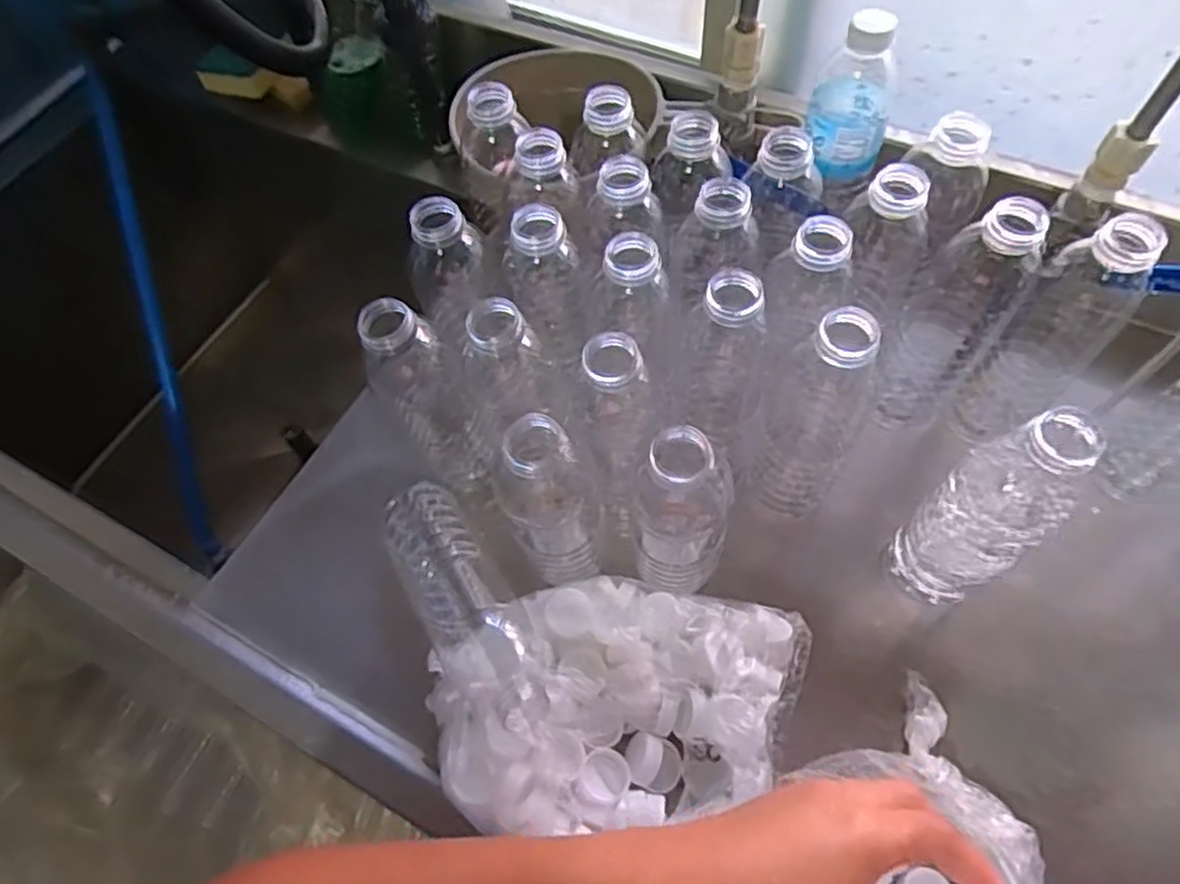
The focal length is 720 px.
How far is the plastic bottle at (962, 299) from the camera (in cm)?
50.4
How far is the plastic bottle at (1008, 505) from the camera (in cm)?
43.1
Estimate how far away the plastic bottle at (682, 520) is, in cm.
43.6
